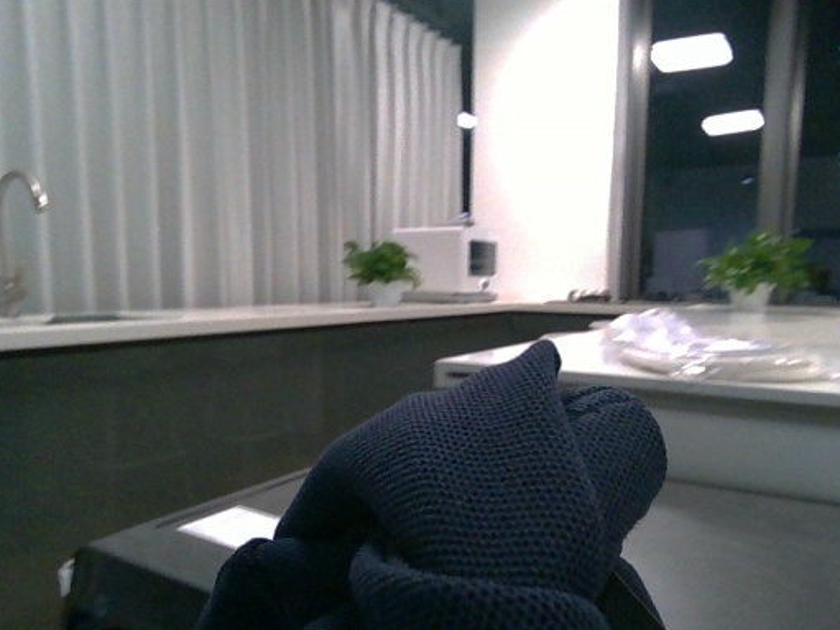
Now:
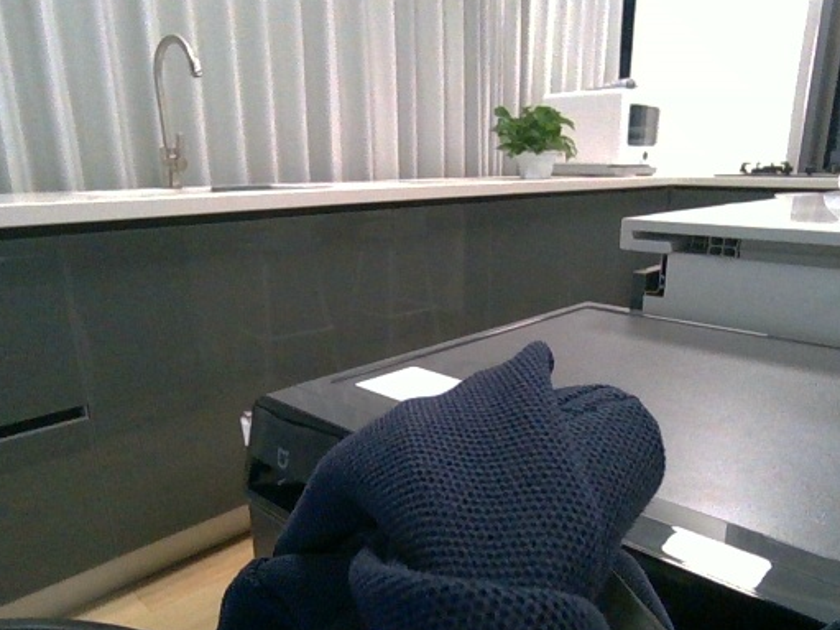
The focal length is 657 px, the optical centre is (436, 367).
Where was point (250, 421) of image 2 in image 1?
[72, 569]
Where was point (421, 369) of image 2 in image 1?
[245, 509]
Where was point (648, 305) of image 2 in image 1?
hidden
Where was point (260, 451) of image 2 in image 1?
[79, 600]
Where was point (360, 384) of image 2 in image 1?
[184, 527]
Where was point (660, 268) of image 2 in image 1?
hidden
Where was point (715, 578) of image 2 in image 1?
out of view
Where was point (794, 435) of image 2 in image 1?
hidden
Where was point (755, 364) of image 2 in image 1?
hidden
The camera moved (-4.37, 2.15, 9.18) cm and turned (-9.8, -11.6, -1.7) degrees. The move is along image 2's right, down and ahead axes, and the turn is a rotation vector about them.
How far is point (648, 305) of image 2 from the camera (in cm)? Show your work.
Same point in image 1: hidden, so can't triangulate
Estimated depth ≈ 88.3 cm
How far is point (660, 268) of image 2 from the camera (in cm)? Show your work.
Same point in image 1: hidden, so can't triangulate
Estimated depth ≈ 87.6 cm
